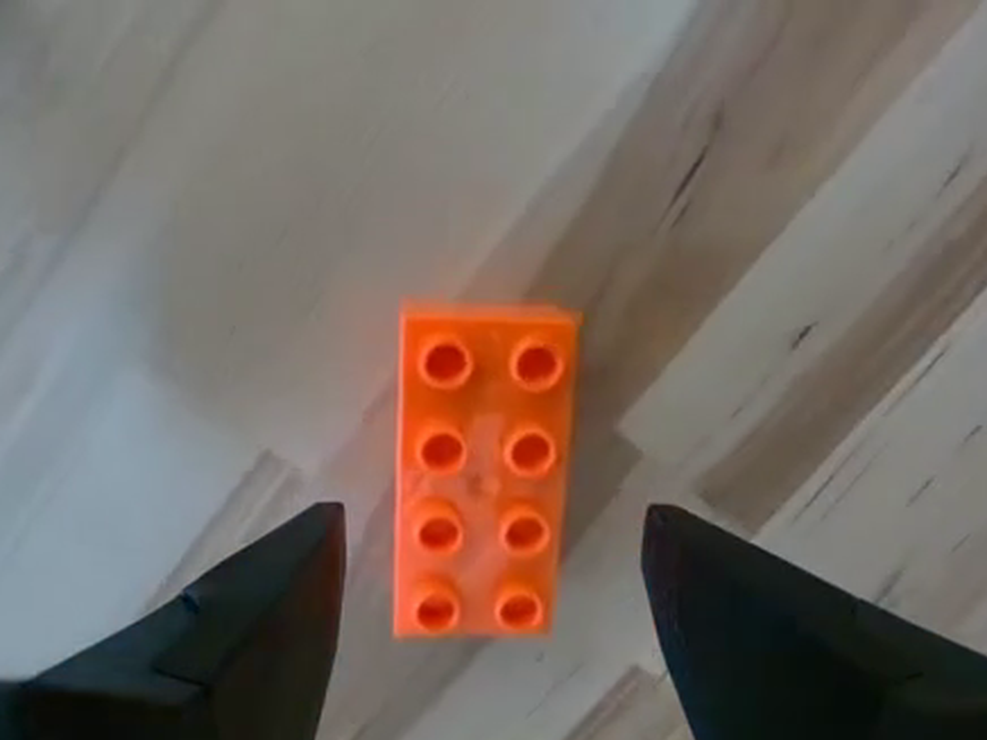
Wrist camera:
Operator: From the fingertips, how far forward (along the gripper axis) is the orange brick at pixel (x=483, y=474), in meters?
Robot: 0.027
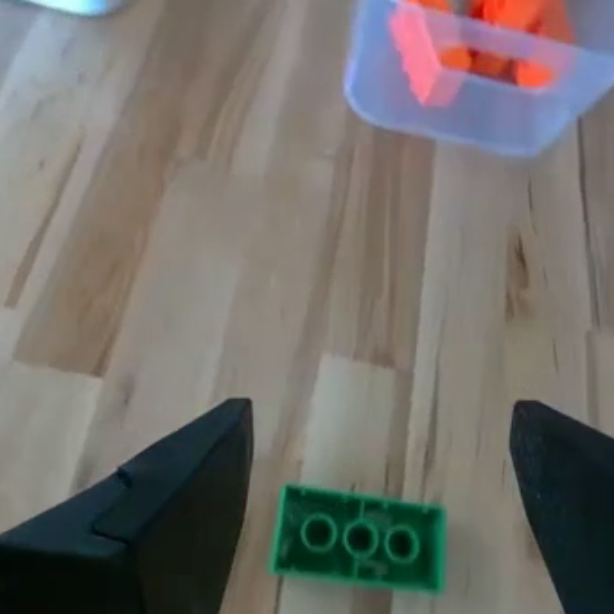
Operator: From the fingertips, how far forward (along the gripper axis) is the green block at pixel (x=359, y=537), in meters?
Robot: 0.083
